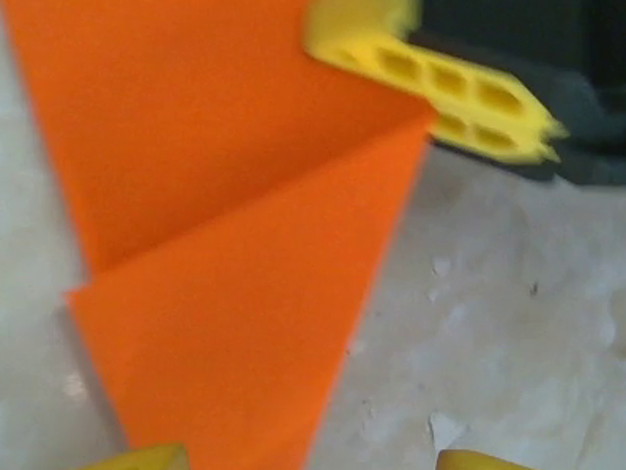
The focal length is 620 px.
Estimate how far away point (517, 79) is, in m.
0.119
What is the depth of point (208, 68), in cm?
15.3
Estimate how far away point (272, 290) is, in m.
0.140
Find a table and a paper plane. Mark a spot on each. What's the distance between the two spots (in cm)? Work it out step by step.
Table: pixel (571, 327), depth ≈ 24.4 cm
Paper plane: pixel (210, 185), depth ≈ 14.8 cm
Gap across the image ≈ 13.5 cm
Depth gap = 24.4 - 14.8 = 9.6 cm
Distance = √(gap across the image² + depth gap²) = √(13.5² + 9.6²) = 16.6 cm
